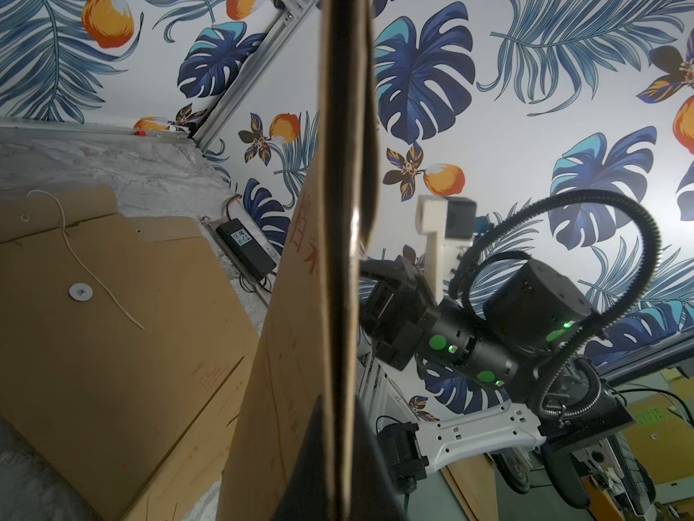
Of pixel (680, 325) and pixel (629, 32), which is a longer way from the camera? Pixel (680, 325).
I'd like the distance from the camera to pixel (404, 94). 63.5cm.
Given 40cm, is pixel (418, 151) nearer the camera than that? True or false? False.
Please estimate how far pixel (404, 94) lies from pixel (418, 151). 12.0cm.
What's the distance from my viewpoint to pixel (528, 54)? 55.5cm.
Find the depth of pixel (405, 199). 69.9cm.
need distance pixel (676, 124) to pixel (680, 325) 37.5cm.
Estimate, in the real 3D scene, the distance from pixel (629, 32) to pixel (405, 199). 47.3cm.
